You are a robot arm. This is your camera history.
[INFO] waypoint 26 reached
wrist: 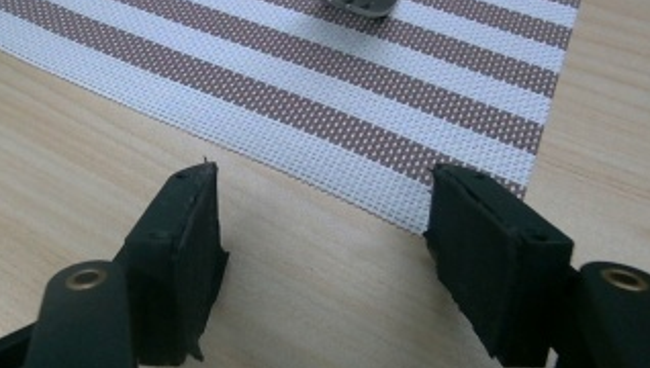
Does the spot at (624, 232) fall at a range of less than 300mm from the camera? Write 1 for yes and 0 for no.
1
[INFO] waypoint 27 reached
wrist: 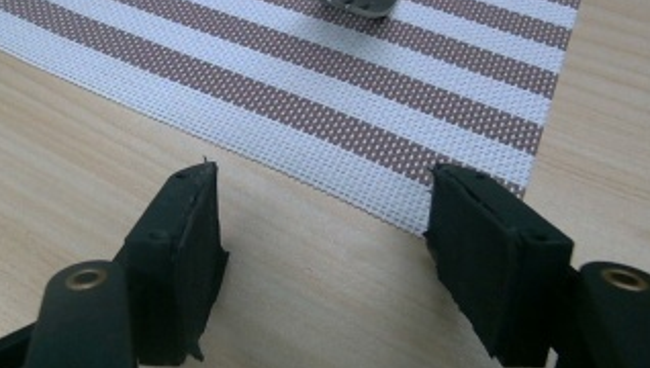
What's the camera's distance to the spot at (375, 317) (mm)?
104mm.
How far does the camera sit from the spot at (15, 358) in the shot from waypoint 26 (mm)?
Its depth is about 59mm.
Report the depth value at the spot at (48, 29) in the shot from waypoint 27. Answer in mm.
It's about 141mm away.
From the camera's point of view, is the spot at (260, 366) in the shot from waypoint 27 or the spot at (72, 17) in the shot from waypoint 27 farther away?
That would be the spot at (72, 17) in the shot from waypoint 27.
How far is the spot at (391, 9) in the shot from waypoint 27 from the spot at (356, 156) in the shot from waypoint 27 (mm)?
It comes to 61mm.
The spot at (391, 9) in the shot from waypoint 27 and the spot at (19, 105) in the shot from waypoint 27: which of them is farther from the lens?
That would be the spot at (391, 9) in the shot from waypoint 27.
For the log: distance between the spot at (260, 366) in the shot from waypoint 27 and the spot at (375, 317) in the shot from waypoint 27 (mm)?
Just about 28mm.
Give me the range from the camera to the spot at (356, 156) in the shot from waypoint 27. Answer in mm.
That's 124mm.
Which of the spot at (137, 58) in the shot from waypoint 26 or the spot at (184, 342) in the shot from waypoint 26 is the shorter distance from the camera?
The spot at (184, 342) in the shot from waypoint 26 is in front.
